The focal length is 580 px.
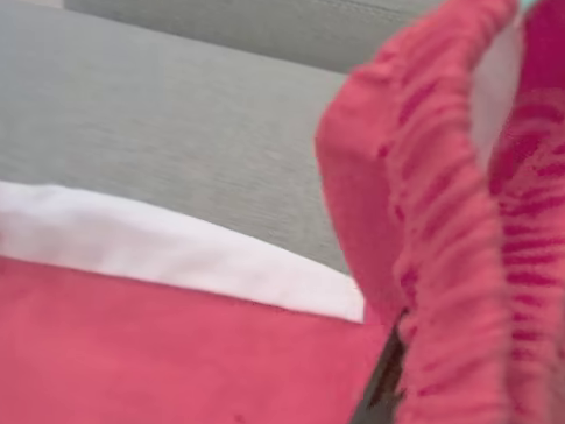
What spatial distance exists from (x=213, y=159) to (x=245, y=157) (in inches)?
0.54

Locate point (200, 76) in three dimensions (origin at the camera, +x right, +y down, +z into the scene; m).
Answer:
(-0.040, -0.070, 0.322)

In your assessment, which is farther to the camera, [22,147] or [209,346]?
[22,147]

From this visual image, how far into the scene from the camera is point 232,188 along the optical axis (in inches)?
10.50

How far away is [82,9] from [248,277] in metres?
0.353

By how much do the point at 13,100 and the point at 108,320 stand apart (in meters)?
0.154

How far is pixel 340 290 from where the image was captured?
0.672 ft

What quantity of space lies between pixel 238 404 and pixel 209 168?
0.122 m

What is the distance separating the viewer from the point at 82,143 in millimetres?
291

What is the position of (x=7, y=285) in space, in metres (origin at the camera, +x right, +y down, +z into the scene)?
(-0.090, 0.025, 0.223)

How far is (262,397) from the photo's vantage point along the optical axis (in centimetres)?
18.5

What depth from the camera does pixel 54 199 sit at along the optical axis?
0.737ft

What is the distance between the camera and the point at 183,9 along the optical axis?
452 mm

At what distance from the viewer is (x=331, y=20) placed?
42.2 cm

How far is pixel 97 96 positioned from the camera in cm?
31.4

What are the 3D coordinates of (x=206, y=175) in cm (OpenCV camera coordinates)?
(-3.1, -1.6, 27.3)

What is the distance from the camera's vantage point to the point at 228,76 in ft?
1.054

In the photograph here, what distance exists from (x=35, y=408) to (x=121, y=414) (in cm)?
2.5

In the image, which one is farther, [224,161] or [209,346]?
[224,161]
